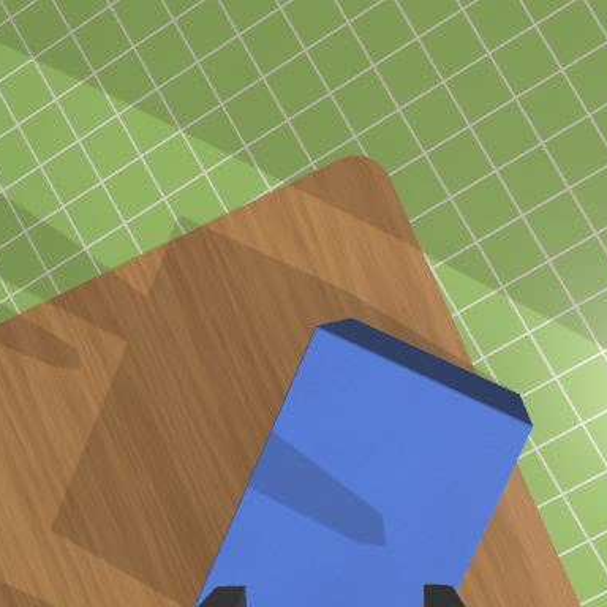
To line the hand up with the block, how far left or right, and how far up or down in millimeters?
Right: 7mm, up: 19mm

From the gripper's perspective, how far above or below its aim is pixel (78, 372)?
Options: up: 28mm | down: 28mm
up: 28mm

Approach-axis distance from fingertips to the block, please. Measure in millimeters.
17mm

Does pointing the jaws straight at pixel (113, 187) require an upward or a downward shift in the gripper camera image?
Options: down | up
up

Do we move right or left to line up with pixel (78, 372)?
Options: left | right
left

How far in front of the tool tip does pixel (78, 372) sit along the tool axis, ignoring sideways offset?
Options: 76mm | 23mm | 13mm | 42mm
76mm

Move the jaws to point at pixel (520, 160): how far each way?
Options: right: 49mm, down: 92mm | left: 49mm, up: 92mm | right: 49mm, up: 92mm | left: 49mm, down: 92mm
right: 49mm, up: 92mm

